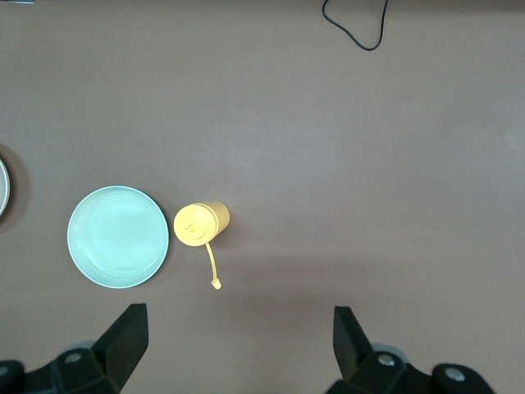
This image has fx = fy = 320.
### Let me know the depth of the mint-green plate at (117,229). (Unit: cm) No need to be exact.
63 cm

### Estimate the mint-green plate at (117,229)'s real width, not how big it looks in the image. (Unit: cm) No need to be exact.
20 cm

